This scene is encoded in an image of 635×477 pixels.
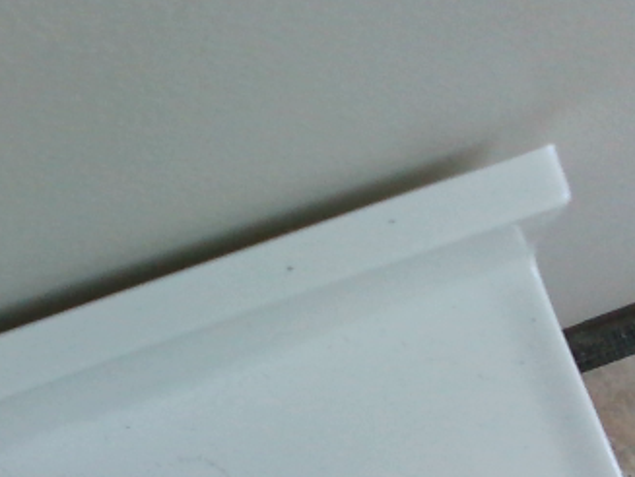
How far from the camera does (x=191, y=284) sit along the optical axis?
34.3cm

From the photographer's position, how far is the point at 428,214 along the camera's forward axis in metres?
0.359

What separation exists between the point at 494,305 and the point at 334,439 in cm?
7.2

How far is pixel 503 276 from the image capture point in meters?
0.412

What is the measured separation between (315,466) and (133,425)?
0.063 metres

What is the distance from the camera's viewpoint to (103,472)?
38.5cm

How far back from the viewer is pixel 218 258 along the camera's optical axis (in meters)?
0.349

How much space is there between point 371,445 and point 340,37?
0.177 m

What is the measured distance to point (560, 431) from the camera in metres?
0.404

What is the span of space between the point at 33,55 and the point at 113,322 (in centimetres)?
13.2

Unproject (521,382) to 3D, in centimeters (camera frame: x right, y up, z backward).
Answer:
(6.9, -4.9, -40.6)

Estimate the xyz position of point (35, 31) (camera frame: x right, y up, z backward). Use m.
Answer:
(-0.052, 0.038, -0.215)

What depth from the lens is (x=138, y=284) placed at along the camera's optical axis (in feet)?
1.210

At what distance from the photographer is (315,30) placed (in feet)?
0.834

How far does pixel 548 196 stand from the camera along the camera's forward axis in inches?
14.39

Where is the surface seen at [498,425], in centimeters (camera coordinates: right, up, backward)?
(6.0, -6.3, -40.3)

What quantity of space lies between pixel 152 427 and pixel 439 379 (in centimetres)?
9.9
